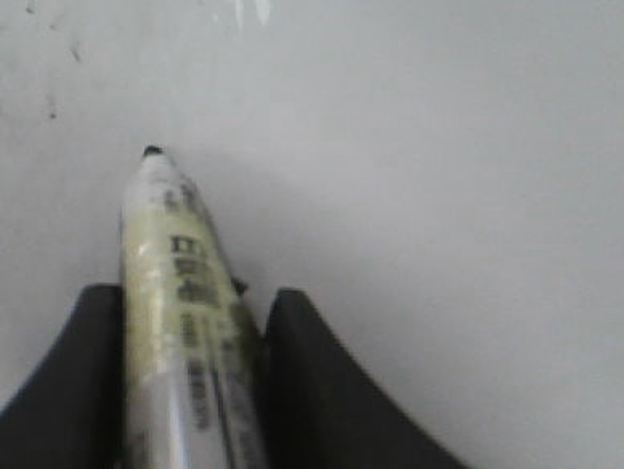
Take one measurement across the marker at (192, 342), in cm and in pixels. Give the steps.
Real size ≈ 1.6 cm
Edges: (126, 344), (258, 341)
Apparent size = √((258 - 126)² + (344 - 341)²) = 132 px
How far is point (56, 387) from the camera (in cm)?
8.6
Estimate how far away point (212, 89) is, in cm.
16.8
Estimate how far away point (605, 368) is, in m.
0.126
